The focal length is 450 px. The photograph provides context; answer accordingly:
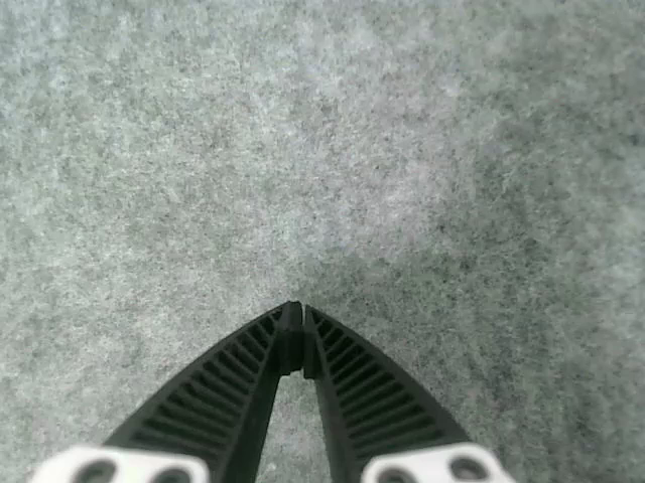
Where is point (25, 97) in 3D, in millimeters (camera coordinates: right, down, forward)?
(-101, -48, 151)

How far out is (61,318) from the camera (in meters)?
0.140

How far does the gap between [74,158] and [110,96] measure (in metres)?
0.023

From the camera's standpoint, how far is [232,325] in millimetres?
135

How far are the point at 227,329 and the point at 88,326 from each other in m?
0.044

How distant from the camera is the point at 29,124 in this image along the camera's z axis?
0.490ft

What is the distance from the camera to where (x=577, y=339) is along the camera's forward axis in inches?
4.95

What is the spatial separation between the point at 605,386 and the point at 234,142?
0.128m

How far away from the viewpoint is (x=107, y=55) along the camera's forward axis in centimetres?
15.0

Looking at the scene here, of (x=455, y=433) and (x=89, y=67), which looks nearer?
(x=455, y=433)

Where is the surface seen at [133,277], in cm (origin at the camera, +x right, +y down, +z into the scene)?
(-6.1, 1.1, 14.1)

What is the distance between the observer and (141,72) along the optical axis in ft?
0.487

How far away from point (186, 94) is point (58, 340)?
86 mm

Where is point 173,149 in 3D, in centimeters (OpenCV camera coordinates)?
(-5.0, -2.9, 14.4)

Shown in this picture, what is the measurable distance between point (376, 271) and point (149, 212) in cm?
7.3

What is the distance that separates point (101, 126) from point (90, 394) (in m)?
0.084

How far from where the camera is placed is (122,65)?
0.490ft

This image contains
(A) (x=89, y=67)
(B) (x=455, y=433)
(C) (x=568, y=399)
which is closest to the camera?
(B) (x=455, y=433)

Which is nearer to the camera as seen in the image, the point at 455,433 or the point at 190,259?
the point at 455,433

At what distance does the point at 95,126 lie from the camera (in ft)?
0.484

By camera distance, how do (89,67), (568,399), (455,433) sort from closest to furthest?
(455,433), (568,399), (89,67)

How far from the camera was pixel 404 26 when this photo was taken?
0.450 feet

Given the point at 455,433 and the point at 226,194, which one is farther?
the point at 226,194
